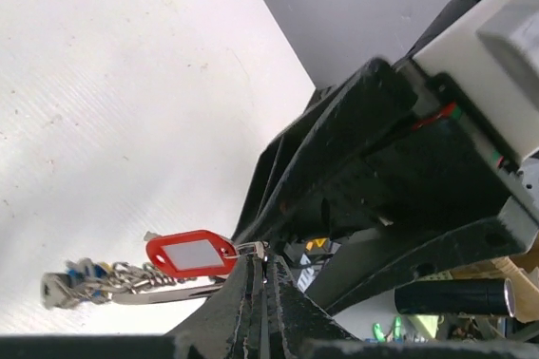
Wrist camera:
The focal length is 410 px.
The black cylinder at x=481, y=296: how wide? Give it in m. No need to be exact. Approx. 0.06 meters
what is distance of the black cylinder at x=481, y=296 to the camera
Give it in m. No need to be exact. Approx. 0.74 meters
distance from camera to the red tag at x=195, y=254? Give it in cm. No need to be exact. Approx. 17 centimeters
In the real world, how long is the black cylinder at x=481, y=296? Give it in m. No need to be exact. Approx. 0.21 meters
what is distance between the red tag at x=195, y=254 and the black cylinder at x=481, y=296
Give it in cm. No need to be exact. Approx. 72 centimeters
